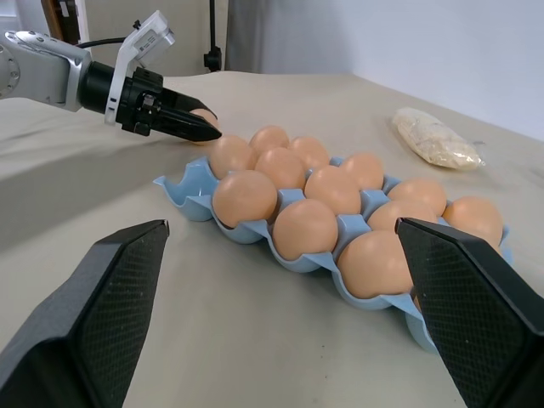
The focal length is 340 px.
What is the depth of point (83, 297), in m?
0.061
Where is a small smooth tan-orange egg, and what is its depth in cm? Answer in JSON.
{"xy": [304, 227], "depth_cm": 21.0}
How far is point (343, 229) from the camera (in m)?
0.218
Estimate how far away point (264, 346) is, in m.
0.189
